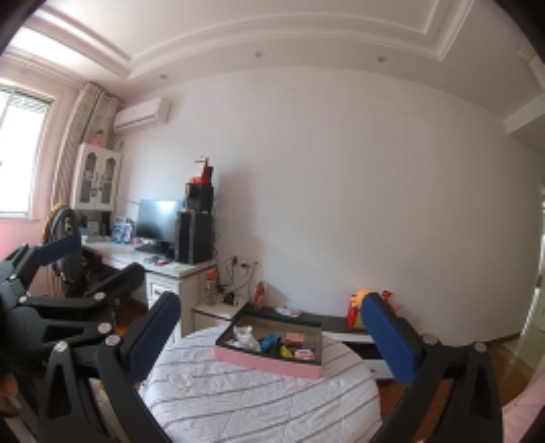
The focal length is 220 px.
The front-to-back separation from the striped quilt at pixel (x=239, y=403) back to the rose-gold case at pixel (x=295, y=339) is 0.24 m.
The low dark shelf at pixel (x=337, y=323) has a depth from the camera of 1.39 m.
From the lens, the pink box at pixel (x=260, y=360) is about 0.45 m away.
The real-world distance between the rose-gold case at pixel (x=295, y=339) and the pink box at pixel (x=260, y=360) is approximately 0.15 m.
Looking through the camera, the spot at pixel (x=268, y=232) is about 1.66 m away.
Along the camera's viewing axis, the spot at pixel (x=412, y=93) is 1.45 m out.
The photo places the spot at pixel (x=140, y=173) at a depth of 1.98 m.
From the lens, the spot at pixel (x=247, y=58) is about 1.58 m away.
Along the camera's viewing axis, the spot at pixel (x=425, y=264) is 1.40 m out.
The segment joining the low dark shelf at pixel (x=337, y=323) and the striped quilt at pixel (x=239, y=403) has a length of 1.25 m.
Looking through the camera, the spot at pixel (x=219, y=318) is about 1.31 m away.
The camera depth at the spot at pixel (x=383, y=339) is 0.09 m.
